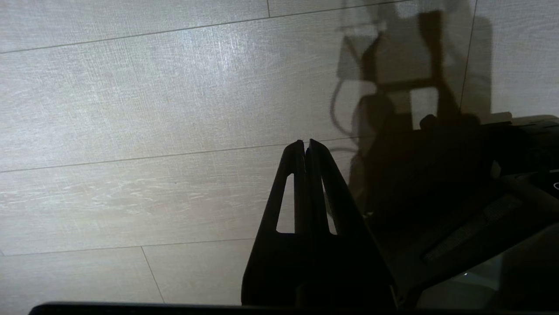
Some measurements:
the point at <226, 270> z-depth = 24.0 inches
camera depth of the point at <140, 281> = 25.1 inches
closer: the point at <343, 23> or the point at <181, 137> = the point at <343, 23>
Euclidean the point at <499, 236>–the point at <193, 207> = 18.3 inches
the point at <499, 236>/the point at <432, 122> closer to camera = the point at <499, 236>
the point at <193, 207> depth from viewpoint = 21.4 inches
